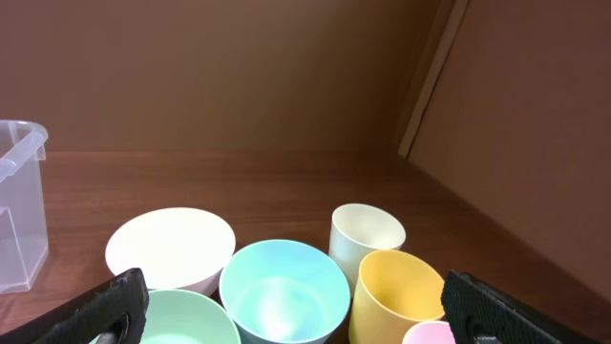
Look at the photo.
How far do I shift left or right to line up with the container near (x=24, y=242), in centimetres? In the left-right direction, the container near (x=24, y=242) is displaced from the claw by 25.0 centimetres to the left.
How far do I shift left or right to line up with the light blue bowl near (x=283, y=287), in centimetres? In the left-right direction, the light blue bowl near (x=283, y=287) is displaced from the claw by 2.2 centimetres to the left.
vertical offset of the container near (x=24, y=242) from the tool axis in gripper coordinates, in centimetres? For the arm to point straight at the container near (x=24, y=242), its up/down shift in the gripper's own frame is 10.1 centimetres down.
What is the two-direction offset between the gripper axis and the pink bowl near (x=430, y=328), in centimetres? In the gripper frame, pointing the fingers straight at the pink bowl near (x=430, y=328) calls for a shift of 9.2 centimetres to the right and 12.5 centimetres down.
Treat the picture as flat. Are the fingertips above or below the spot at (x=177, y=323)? The fingertips appear above the spot at (x=177, y=323) in the picture.
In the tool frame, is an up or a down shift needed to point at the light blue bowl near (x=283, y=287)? For pointing at the light blue bowl near (x=283, y=287), the required vertical shift in the gripper's frame is down.
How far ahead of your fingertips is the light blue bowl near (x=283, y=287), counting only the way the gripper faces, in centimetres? The approach-axis offset between the TCP and the light blue bowl near (x=283, y=287) is 18.2 centimetres.
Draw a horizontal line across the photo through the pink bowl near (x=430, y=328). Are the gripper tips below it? No.
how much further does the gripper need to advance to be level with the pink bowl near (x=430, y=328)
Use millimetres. In the pointing direction, the distance still to close between the jaws and the pink bowl near (x=430, y=328) is 84 millimetres.
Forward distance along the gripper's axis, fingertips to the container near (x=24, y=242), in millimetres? Depth-wise, along the approach, the container near (x=24, y=242) lies in front of the fingers by 150 millimetres.
